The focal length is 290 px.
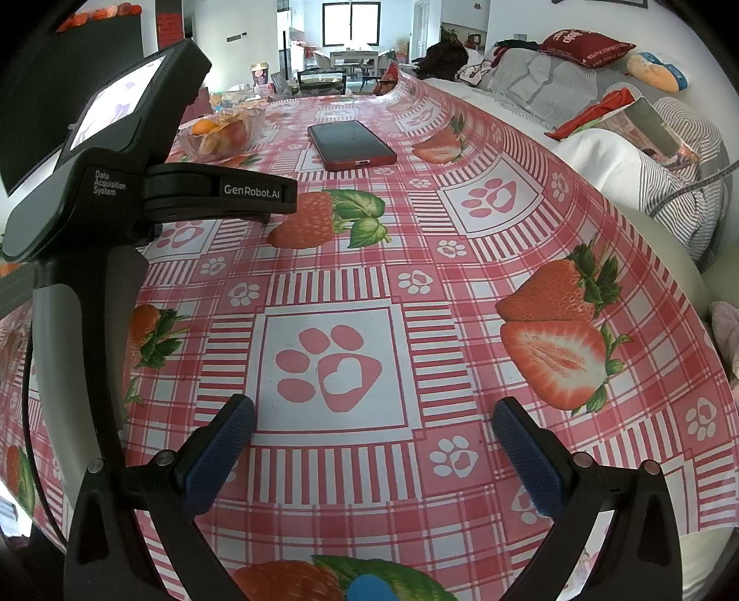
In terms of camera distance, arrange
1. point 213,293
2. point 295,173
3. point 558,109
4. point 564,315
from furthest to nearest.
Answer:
point 558,109 > point 295,173 > point 213,293 > point 564,315

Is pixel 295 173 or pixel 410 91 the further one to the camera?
pixel 410 91

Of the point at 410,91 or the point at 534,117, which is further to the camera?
the point at 534,117

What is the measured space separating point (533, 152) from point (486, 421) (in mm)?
171

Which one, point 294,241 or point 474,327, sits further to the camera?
point 294,241

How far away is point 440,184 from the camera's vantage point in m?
0.228

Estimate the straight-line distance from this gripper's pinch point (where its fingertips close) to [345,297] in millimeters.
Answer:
53

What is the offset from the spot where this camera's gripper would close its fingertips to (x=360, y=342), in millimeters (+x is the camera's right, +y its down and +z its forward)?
(-7, -24, 5)

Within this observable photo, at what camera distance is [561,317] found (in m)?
0.126

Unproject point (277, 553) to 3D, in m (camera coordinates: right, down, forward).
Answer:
(-0.035, 0.087, 0.073)

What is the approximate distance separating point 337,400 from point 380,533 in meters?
0.058

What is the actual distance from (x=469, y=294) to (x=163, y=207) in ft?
0.497

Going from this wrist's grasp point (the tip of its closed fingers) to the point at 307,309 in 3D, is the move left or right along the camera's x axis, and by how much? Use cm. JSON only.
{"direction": "left", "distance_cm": 3.5}

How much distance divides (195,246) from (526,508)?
0.824 feet

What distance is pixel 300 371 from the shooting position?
124 millimetres

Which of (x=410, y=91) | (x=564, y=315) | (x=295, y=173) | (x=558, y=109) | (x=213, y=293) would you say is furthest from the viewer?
(x=558, y=109)

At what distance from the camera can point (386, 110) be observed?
1.364 feet

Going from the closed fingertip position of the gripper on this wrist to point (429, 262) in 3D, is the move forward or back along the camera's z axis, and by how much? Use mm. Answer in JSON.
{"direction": "forward", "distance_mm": 37}

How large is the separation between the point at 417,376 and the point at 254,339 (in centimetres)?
8.1

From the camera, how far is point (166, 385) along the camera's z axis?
0.374 feet

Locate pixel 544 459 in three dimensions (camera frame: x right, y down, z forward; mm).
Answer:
(50, 42, 64)

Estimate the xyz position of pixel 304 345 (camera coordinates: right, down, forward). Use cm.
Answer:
(-3.3, 1.4, 13.3)

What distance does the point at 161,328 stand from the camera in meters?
0.134

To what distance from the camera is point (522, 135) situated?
0.148m

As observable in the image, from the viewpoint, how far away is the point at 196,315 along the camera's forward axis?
0.463 feet

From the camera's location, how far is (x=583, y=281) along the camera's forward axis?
0.122m

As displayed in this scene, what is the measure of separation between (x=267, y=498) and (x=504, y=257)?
0.591ft
